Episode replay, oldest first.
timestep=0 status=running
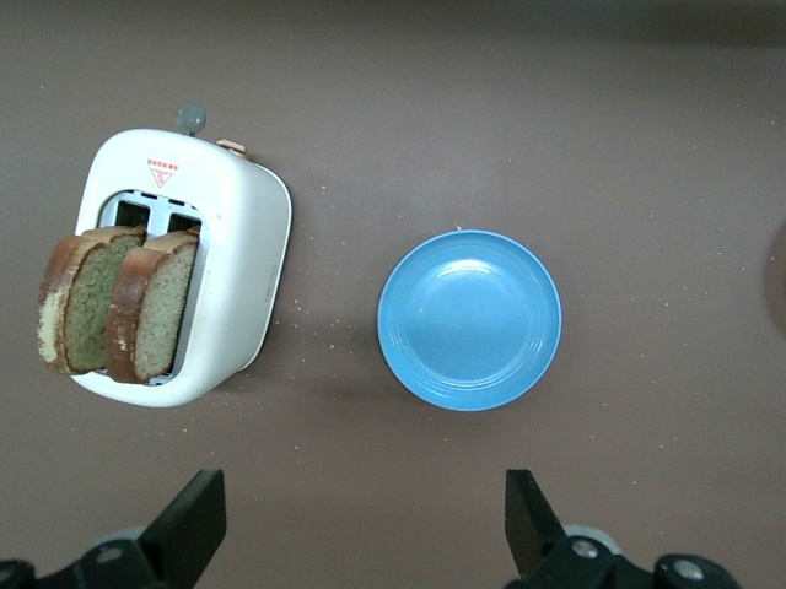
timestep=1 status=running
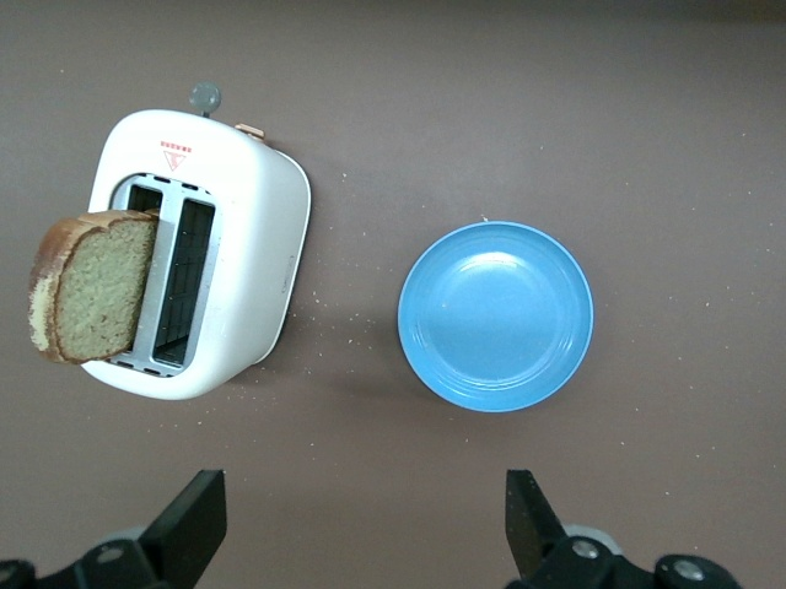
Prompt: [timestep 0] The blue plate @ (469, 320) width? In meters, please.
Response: 0.197 metres

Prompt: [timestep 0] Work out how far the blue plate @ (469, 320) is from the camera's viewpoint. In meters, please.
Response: 0.527 metres

